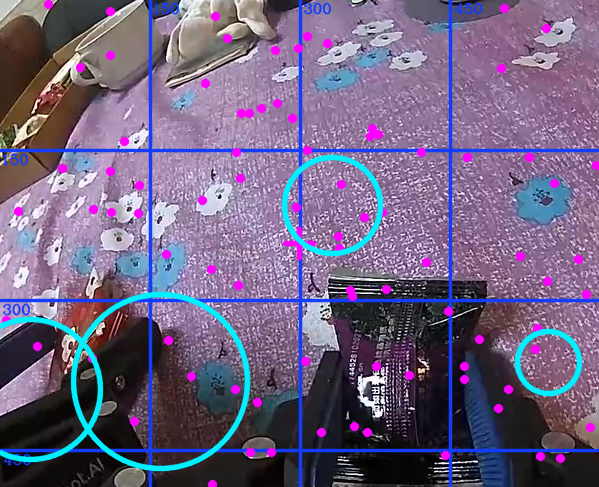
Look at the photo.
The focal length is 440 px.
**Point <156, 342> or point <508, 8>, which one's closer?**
Point <156, 342>.

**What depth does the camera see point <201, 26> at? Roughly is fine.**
315 millimetres.

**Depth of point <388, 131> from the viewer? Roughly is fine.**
192 millimetres.

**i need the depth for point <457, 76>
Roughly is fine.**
198 millimetres.

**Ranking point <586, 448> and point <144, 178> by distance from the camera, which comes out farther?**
Point <144, 178>.

